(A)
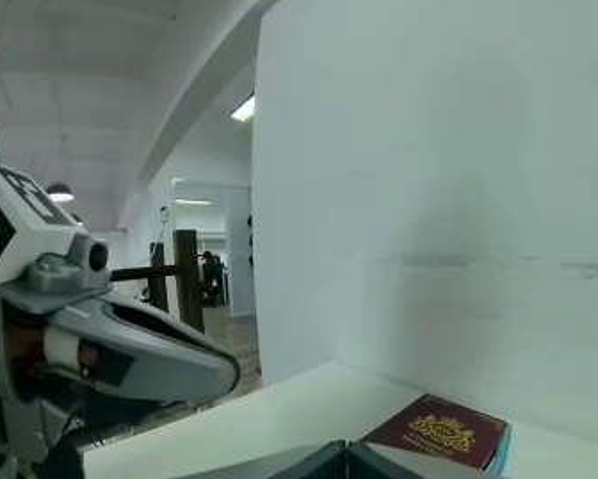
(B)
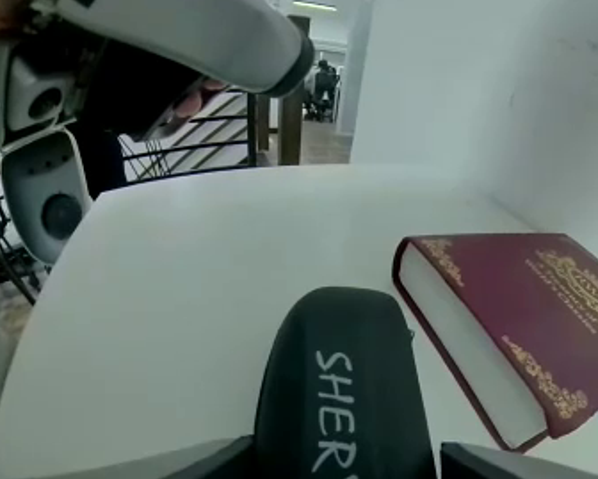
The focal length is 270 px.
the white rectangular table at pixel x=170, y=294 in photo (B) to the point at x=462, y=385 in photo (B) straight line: 21.6 cm
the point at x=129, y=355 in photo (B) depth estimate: 15.3 cm
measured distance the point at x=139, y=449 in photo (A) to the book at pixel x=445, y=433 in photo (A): 47.6 cm
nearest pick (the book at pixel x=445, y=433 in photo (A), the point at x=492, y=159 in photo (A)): the book at pixel x=445, y=433 in photo (A)
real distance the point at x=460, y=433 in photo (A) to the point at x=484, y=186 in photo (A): 39.8 cm
